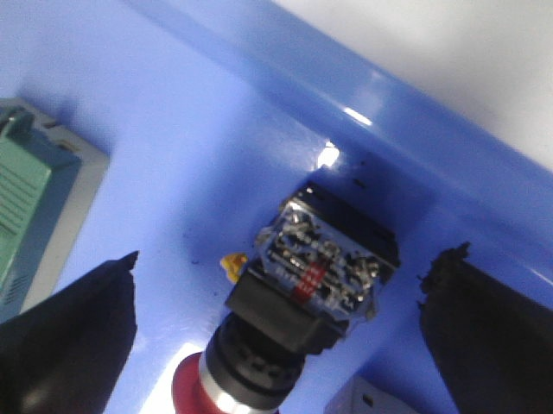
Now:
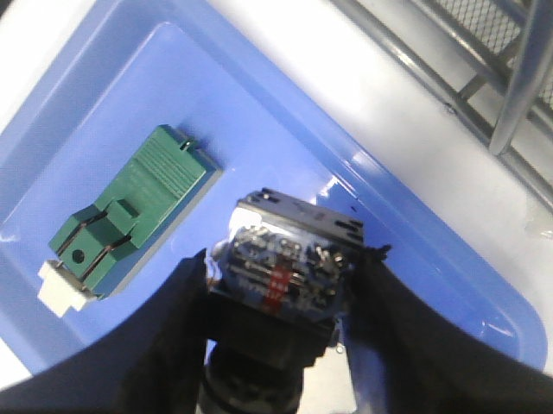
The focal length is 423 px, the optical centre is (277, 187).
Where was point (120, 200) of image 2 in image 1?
out of view
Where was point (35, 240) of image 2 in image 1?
out of view
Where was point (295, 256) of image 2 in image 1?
moved
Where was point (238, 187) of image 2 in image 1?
[142, 180]
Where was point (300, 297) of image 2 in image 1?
moved
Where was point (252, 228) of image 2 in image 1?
moved
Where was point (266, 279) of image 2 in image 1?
moved
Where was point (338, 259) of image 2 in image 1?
moved
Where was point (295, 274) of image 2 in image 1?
moved
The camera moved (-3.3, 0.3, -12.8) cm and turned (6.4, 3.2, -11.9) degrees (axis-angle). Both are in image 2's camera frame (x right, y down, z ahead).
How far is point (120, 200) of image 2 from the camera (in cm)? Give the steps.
In image 1: out of view, so can't triangulate
Depth by eye ≈ 26.1 cm
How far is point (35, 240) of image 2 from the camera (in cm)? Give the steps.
In image 1: out of view, so can't triangulate
Depth by eye ≈ 31.5 cm
